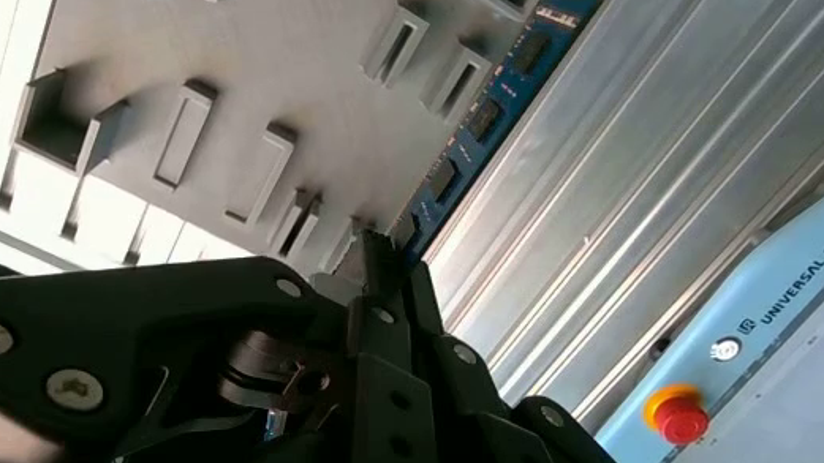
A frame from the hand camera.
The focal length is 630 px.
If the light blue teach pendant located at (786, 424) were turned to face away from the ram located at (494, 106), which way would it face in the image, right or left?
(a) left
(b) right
b
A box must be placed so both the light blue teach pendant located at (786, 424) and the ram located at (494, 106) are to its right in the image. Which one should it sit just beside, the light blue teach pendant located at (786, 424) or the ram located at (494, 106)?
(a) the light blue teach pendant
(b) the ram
b
